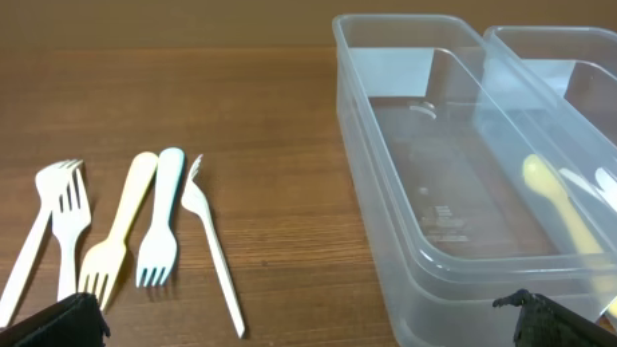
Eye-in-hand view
The z-distance from the camera to the white plastic fork at [157, 252] is 11.8 in.
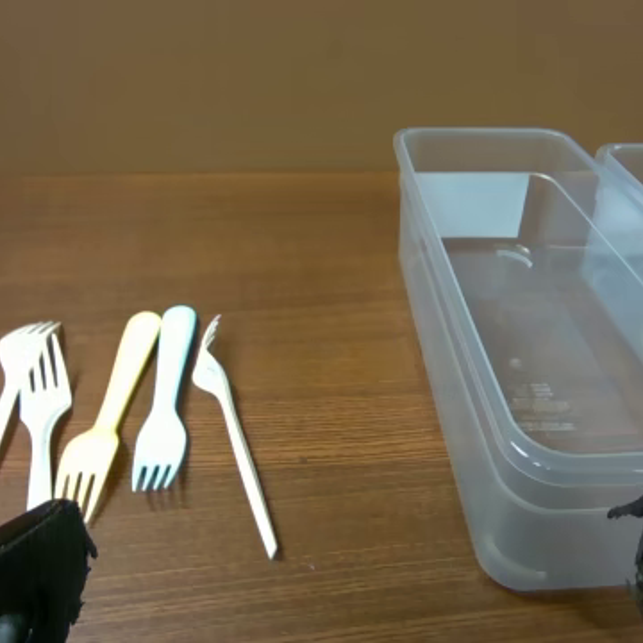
The z-distance from the camera to the white plastic fork at [45, 393] is 13.0 in.
